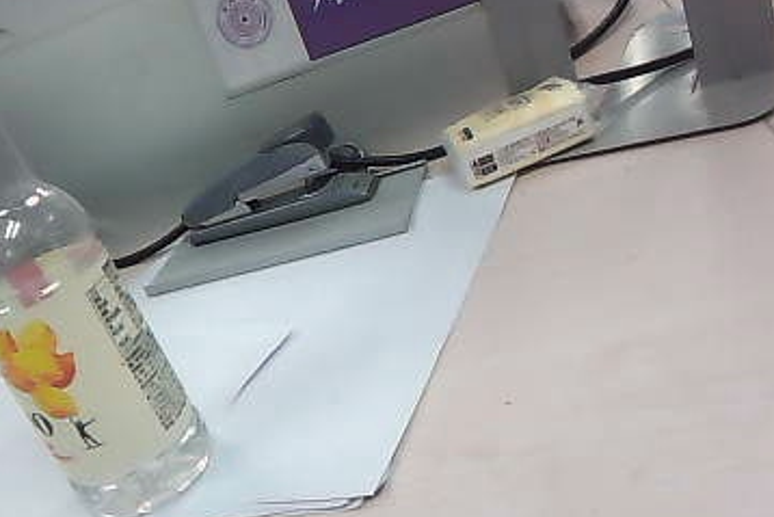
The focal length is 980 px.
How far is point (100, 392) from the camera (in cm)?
39.9
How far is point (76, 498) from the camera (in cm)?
46.2
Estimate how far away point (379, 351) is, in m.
0.466
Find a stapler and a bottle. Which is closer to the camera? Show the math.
Stapler: pixel (290, 182), depth: about 64.1 cm
Bottle: pixel (27, 271), depth: about 37.6 cm
Depths: 37.6 < 64.1
Answer: bottle
